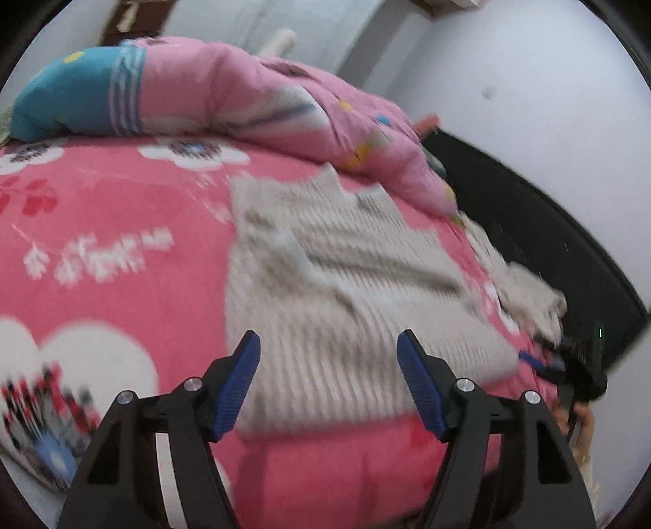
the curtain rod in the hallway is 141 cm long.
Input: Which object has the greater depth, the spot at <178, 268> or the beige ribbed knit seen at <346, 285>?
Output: Checking the spot at <178, 268> against the beige ribbed knit seen at <346, 285>, the farther from the camera turns out to be the beige ribbed knit seen at <346, 285>.
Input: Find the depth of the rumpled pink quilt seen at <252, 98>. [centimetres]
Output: The distance from the camera to the rumpled pink quilt seen at <252, 98> comes out to 49.2 cm.
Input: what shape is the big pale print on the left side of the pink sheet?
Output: it looks like a heart.
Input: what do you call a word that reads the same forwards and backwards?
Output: it's called a palindrome.
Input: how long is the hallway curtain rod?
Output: the hallway curtain rod is 141 cm long.
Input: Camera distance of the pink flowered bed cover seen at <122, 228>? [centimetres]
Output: The z-distance from the camera to the pink flowered bed cover seen at <122, 228> is 20.8 cm.
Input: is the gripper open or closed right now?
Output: it's open
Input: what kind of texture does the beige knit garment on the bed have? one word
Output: ribbed
